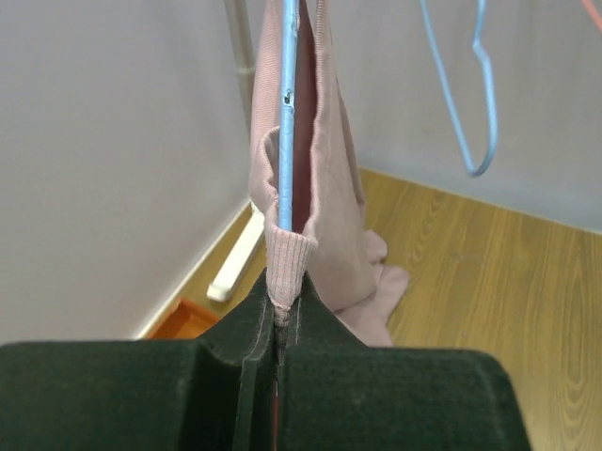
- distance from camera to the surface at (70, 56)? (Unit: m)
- 0.323 m.
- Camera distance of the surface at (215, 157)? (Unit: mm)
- 545 mm.
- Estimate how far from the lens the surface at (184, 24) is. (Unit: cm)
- 42.1 cm.
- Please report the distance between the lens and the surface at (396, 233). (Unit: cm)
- 58.2 cm.
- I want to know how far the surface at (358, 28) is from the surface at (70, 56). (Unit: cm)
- 39.3 cm.
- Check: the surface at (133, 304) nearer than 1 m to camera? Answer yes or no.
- Yes.
